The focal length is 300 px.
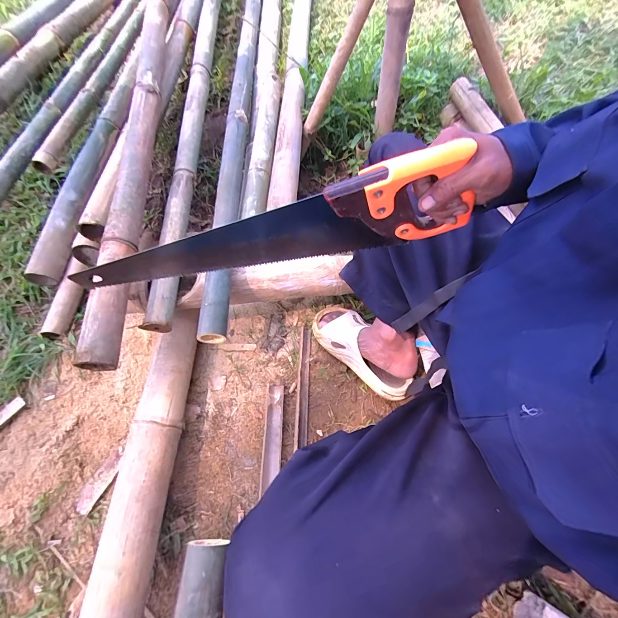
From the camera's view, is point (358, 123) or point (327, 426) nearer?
point (327, 426)

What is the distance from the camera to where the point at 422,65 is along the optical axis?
0.932 m

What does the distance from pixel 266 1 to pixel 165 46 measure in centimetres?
51.7

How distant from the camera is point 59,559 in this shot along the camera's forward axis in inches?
20.56

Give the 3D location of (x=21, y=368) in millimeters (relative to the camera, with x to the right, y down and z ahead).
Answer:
(-641, 132, 661)

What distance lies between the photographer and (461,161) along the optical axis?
282 millimetres

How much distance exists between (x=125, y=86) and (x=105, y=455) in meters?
1.243

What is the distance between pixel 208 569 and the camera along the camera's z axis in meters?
0.318

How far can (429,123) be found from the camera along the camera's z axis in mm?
936

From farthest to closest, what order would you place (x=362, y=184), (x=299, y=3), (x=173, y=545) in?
(x=299, y=3)
(x=173, y=545)
(x=362, y=184)

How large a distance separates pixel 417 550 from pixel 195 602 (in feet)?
0.815

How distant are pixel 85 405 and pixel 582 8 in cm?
205.9

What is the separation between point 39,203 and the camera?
927 millimetres

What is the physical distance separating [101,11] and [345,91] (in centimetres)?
107.8

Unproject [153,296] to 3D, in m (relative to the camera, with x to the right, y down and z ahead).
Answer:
(-0.314, -0.025, 0.596)

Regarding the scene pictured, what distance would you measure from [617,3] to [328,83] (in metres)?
1.272

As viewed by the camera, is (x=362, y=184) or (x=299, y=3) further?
(x=299, y=3)

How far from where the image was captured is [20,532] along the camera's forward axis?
1.740 ft

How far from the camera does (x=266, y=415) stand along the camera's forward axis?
61.7cm

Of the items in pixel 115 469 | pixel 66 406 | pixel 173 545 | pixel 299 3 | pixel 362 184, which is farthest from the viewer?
pixel 299 3

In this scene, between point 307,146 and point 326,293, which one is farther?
point 307,146

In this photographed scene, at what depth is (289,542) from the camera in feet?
0.698

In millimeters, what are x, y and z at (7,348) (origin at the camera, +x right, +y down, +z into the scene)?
(-723, 94, 710)
